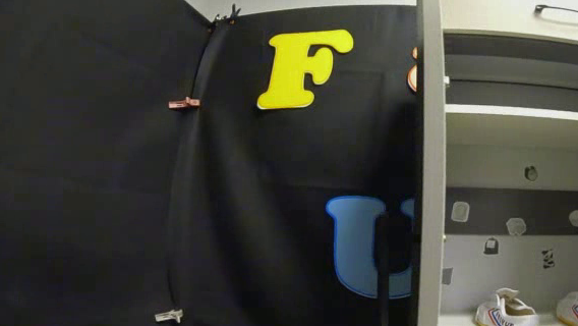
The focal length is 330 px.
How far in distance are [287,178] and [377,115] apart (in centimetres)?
32.3

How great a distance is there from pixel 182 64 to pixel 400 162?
0.80m

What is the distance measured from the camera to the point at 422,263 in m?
0.20

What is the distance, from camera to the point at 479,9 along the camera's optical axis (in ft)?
1.47

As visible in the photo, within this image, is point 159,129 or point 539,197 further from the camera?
point 159,129

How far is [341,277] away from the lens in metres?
0.84

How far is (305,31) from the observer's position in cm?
101.0

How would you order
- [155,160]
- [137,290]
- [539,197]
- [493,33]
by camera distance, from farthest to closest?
1. [155,160]
2. [137,290]
3. [539,197]
4. [493,33]

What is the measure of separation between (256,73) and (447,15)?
0.67 metres

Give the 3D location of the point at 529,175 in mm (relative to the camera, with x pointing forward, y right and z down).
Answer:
(588, 535, 18)

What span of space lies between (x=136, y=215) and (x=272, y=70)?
2.069ft

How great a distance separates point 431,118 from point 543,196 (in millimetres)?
595

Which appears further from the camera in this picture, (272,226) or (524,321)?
(272,226)

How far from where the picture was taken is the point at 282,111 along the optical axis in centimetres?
97.8

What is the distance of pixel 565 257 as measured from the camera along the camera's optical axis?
51.5 cm

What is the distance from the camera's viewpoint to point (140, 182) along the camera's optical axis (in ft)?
2.85

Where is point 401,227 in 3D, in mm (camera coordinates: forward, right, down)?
(800, 292, 192)

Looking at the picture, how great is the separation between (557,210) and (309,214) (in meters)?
0.65

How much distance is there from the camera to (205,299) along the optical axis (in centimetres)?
92.7

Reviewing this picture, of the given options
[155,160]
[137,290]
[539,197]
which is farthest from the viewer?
[155,160]

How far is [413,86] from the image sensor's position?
2.820ft

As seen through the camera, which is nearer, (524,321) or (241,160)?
(524,321)

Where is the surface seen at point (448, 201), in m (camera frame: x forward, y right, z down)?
(0.657, 0.352, 0.093)
